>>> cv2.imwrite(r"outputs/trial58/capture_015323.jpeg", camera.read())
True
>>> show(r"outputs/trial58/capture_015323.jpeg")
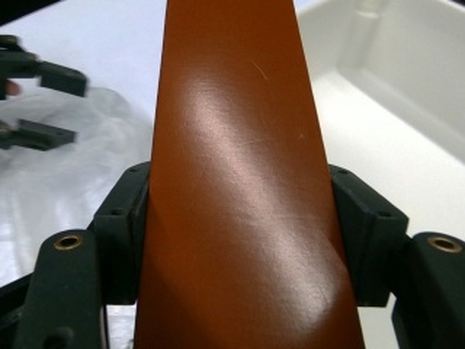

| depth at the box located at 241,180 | 8.9 cm |
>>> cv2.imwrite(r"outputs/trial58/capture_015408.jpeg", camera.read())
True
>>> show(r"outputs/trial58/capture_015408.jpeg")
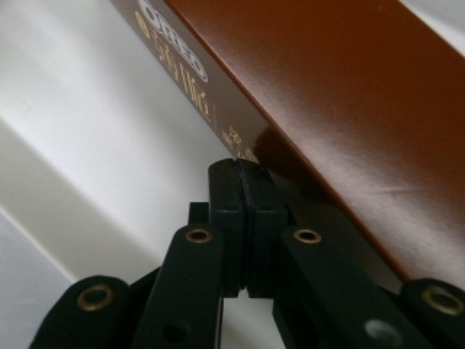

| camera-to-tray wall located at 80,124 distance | 13.4 cm |
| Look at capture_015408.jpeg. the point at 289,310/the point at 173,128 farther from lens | the point at 173,128 |
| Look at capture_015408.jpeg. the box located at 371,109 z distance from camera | 7.8 cm |
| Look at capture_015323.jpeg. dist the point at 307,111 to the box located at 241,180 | 3.2 cm |
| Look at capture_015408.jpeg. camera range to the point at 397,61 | 8.2 cm |
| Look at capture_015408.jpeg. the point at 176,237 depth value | 6.9 cm |
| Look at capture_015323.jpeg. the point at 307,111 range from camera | 10.1 cm |
